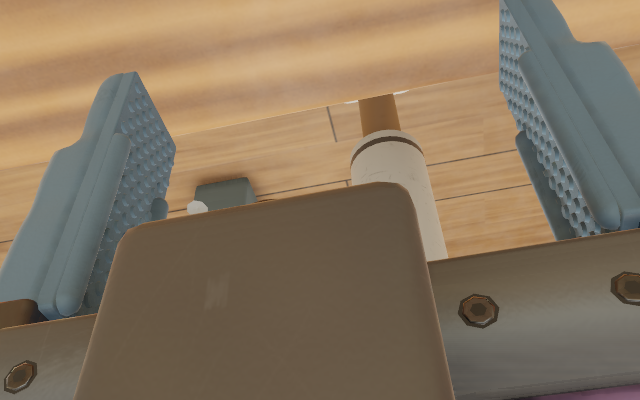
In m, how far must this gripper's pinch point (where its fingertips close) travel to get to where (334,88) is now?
0.263

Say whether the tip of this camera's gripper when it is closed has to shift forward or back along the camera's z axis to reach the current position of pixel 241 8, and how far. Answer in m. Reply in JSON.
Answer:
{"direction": "forward", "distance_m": 0.212}

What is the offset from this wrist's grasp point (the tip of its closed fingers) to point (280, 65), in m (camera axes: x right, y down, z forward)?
(-0.028, -0.061, 0.243)

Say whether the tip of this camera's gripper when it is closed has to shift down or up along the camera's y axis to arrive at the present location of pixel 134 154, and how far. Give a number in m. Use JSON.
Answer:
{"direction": "down", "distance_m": 0.022}

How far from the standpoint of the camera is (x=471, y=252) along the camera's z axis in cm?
179.4

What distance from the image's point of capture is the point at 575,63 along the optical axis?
0.111 metres

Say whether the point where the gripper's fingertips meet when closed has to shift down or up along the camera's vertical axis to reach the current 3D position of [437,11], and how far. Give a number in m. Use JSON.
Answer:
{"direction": "up", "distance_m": 0.090}

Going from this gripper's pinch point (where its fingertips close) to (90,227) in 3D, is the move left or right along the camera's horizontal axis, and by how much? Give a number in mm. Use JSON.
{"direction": "left", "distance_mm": 46}

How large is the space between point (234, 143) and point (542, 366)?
1.418 metres

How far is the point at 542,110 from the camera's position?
0.109 metres

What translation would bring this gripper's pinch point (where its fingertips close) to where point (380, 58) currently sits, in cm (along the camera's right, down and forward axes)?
(4.2, -6.5, 24.2)

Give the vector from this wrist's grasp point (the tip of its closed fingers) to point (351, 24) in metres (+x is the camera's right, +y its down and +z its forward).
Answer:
(0.021, -0.083, 0.223)

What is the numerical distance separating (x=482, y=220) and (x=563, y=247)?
1679 millimetres

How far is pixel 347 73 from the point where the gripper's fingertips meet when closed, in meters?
0.257

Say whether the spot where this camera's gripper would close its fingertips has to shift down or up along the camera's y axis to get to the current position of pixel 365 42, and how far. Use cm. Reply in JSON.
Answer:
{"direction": "up", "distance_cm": 7.4}

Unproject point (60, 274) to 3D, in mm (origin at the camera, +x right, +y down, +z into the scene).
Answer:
(-47, 14, 103)

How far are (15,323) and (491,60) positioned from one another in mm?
370

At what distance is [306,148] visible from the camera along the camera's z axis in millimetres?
1468

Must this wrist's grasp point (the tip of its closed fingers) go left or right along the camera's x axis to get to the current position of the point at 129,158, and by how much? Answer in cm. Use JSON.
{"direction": "left", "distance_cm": 4.7}

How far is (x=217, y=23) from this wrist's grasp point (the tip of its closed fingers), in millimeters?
244
